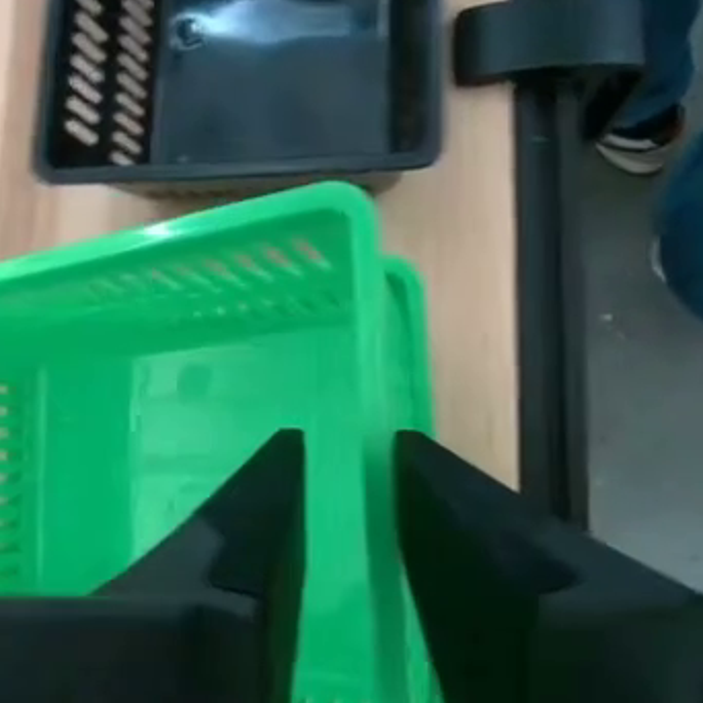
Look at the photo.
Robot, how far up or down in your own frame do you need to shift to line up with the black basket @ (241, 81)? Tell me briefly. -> 2.5 inches up relative to the gripper axis.
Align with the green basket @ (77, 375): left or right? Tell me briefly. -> Left for the green basket @ (77, 375).
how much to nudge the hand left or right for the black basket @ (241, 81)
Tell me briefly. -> My estimate is 1.0 inches to the left.
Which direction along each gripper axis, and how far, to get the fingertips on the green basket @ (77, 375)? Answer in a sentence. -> Move the gripper 3.2 inches to the left, 1.2 inches down and 4.5 inches forward.
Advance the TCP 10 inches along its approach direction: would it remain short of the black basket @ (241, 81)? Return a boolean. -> False
